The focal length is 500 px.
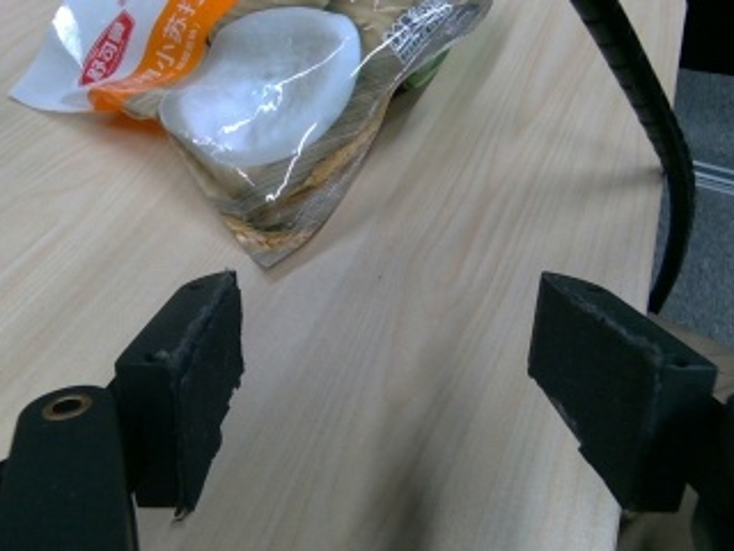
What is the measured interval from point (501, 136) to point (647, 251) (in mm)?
85

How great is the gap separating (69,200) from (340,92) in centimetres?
12.9

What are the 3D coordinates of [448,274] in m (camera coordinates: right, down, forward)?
(0.031, 0.000, 0.192)

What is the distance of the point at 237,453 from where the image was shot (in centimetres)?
15.0

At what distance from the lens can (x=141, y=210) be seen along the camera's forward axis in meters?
0.211

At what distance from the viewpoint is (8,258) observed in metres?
0.195

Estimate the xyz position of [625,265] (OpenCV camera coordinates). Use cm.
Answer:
(10.0, -0.4, 19.7)

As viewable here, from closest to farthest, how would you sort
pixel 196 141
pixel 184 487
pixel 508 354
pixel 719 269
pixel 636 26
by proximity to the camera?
pixel 184 487, pixel 508 354, pixel 196 141, pixel 636 26, pixel 719 269

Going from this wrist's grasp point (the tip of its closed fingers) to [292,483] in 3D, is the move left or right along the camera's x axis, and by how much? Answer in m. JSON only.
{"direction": "left", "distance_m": 0.026}

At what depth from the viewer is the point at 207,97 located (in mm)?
206

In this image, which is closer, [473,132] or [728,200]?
[473,132]

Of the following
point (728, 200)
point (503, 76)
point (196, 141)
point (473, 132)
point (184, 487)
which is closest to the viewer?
point (184, 487)

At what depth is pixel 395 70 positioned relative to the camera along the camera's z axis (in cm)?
20.4

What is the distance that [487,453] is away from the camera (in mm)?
152

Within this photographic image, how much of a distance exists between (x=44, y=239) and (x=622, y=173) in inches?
9.95

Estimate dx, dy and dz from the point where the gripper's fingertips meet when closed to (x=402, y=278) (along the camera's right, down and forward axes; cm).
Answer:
(0.9, -0.6, 7.7)

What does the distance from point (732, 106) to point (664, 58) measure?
130.3cm

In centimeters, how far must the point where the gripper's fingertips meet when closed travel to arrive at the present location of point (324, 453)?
6.2

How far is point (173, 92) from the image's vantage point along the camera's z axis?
0.215 meters

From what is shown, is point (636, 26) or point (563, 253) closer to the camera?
point (563, 253)

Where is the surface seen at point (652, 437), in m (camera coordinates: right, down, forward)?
(0.040, 0.023, 0.072)

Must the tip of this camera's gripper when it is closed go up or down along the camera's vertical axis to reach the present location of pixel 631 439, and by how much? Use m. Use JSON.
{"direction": "down", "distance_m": 0.017}

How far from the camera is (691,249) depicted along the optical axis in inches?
40.40

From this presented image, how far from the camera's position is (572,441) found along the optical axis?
0.506ft

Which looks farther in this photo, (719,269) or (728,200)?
(728,200)

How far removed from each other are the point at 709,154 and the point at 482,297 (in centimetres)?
128.9

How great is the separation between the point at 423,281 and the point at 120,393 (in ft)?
0.445
